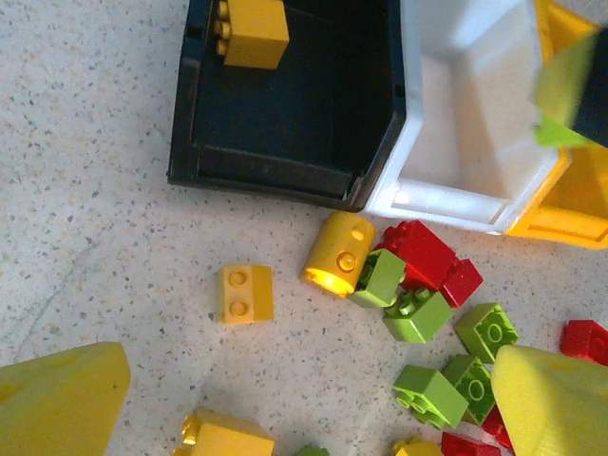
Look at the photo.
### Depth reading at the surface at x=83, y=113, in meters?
0.219m

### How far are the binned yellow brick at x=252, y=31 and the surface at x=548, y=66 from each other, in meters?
0.167m

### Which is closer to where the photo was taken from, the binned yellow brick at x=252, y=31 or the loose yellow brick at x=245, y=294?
the loose yellow brick

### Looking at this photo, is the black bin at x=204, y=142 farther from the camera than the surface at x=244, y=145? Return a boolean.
false

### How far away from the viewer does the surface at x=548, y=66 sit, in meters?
0.162m

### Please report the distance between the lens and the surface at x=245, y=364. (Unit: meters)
0.219m

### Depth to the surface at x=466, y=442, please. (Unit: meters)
0.240m

